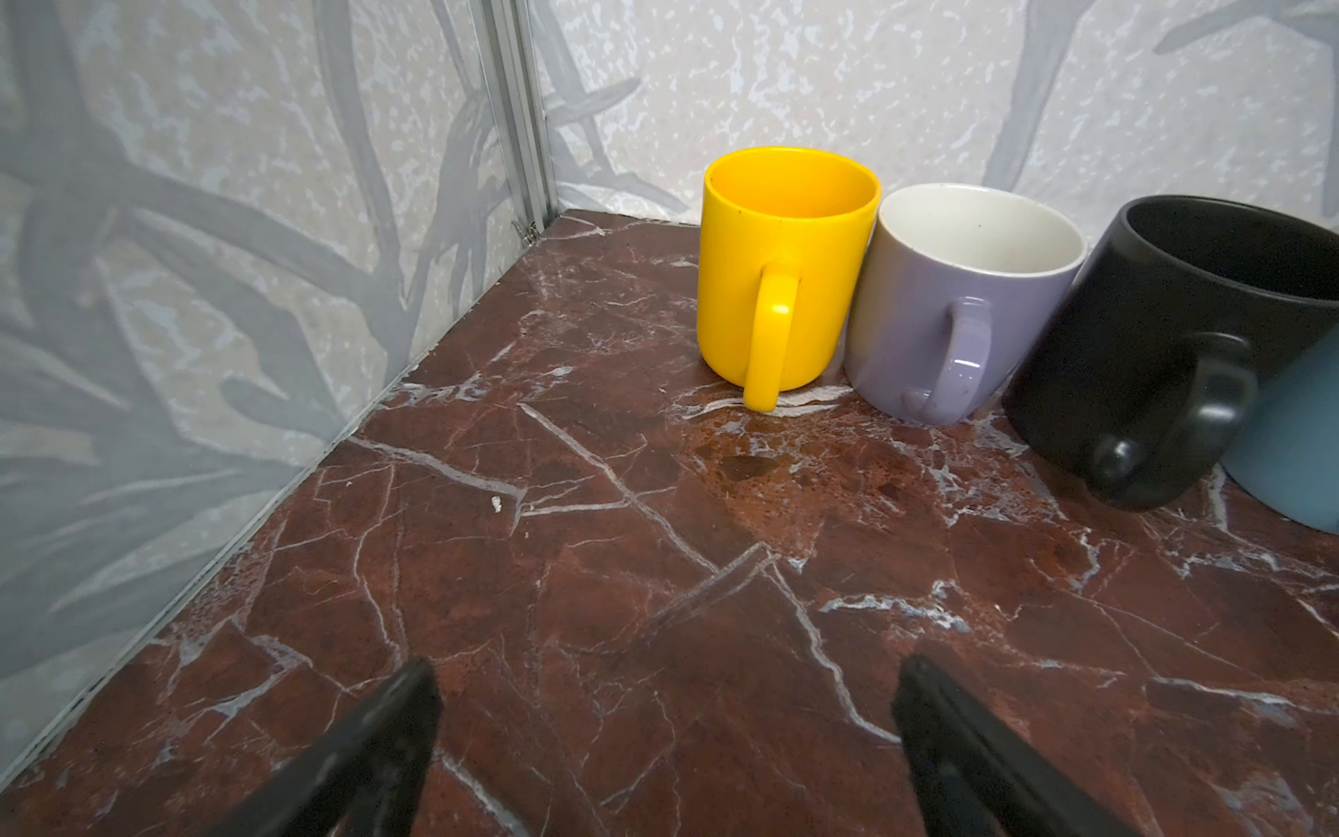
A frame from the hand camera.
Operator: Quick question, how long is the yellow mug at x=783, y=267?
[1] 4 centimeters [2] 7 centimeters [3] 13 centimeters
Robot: 3
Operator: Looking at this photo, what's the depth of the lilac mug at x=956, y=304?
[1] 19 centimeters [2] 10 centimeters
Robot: 1
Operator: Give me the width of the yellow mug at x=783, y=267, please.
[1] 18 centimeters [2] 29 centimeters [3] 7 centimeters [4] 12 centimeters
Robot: 3
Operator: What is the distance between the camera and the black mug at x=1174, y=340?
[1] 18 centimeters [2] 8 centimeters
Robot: 1
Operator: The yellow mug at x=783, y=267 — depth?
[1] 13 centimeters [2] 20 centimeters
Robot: 2
